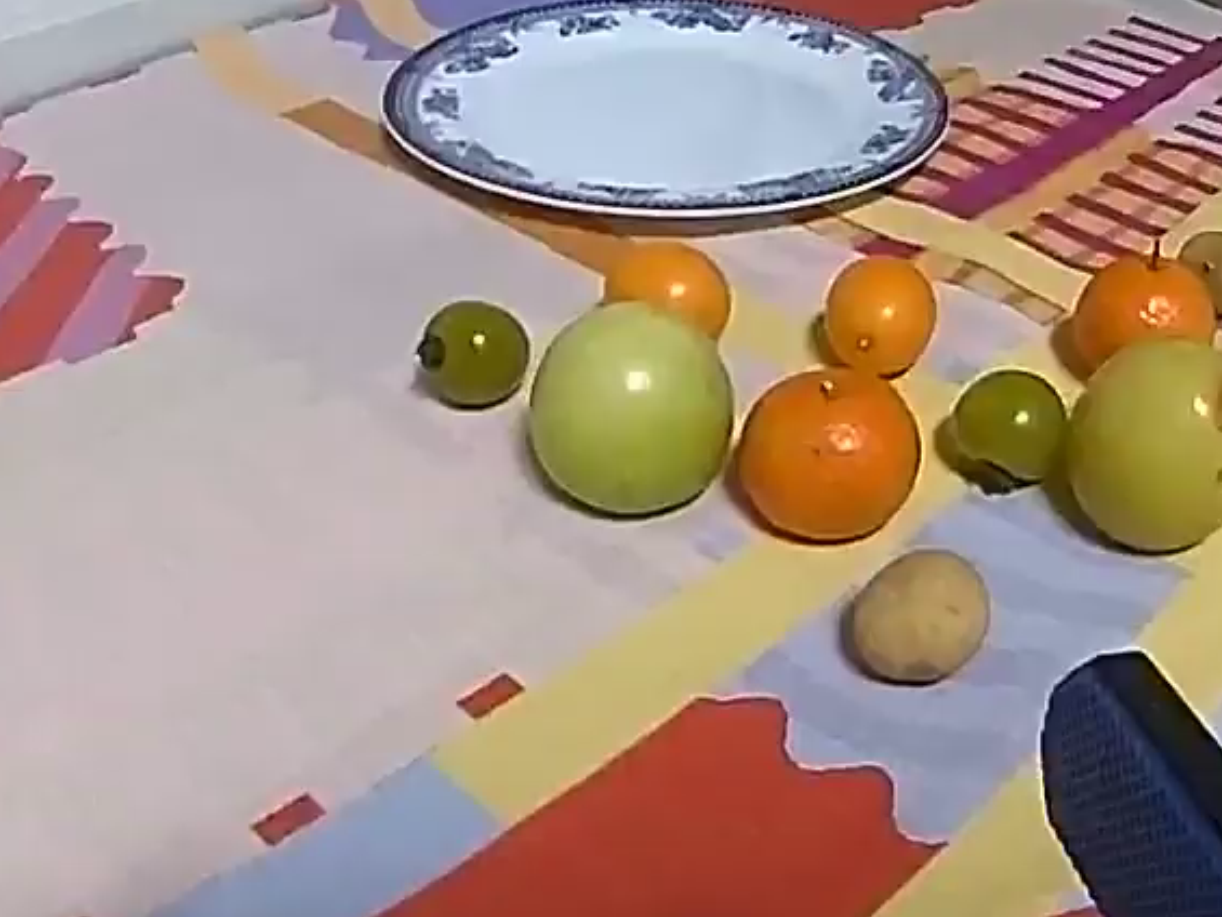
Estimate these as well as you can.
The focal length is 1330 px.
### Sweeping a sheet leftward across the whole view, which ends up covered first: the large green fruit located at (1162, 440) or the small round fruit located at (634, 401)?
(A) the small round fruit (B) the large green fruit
B

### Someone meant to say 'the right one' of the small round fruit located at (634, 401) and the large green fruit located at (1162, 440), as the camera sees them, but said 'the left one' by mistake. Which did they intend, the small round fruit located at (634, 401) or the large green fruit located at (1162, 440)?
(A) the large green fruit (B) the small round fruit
A

